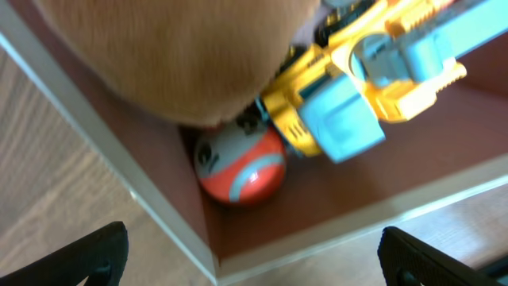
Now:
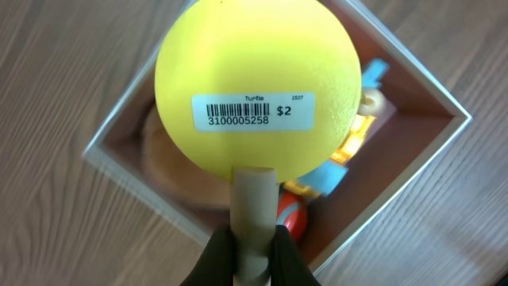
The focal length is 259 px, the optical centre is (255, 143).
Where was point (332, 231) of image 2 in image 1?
[395, 183]
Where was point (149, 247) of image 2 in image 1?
[97, 159]
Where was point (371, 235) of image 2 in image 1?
hidden
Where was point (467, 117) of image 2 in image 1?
out of view
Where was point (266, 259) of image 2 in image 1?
moved
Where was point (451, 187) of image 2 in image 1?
out of view
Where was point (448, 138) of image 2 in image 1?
out of view
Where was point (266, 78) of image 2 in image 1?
out of view
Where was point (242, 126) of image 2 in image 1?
moved
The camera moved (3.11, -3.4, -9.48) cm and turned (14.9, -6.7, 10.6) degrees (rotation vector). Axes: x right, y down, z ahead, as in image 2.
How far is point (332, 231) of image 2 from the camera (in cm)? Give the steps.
In image 1: (395, 183)
Lens distortion: small
Without the rotation = (395, 183) rotated by (-14.9, 6.7, -10.6) degrees = (461, 228)
Shift in x = 461 - 332 = 129 px
Pixels from centre = 461 - 255 = 206 px
Depth = (focal length * move right - pixels from centre * move ahead) / shift = (259 * 3.11 - 206 * (-9.48)) / 129 = (805.49 - (-1952.88)) / 129 = 2758.37 / 129 = 21.4 cm
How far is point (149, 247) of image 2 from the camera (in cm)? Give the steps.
In image 1: (97, 159)
Lens distortion: small
Without the rotation = (97, 159) rotated by (-14.9, 6.7, -10.6) degrees = (139, 253)
Shift in x = 139 - 149 = -10 px
Pixels from centre = 139 - 255 = -116 px
Depth = (focal length * move right - pixels from centre * move ahead) / shift = (259 * 3.11 - (-116) * (-9.48)) / (-10) = (805.49 - 1099.68) / (-10) = -294.19 / (-10) = 29.4 cm
